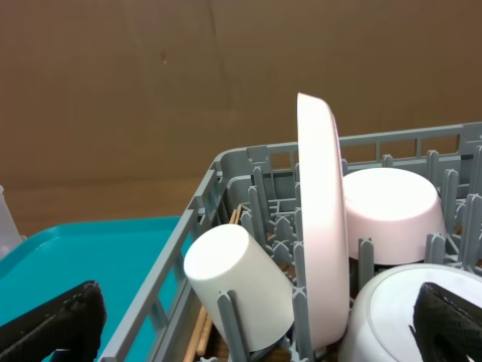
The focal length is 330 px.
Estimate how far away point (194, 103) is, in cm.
59.9
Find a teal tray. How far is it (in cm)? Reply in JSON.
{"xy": [105, 251], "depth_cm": 46.3}
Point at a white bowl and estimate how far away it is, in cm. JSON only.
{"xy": [378, 341], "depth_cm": 17.1}
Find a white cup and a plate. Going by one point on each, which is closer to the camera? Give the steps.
White cup: pixel (228, 264), depth ~ 23.4 cm
Plate: pixel (319, 160), depth ~ 17.1 cm
Compare the depths: 17.1 < 23.4
Answer: plate
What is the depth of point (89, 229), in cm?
51.3
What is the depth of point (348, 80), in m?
0.548
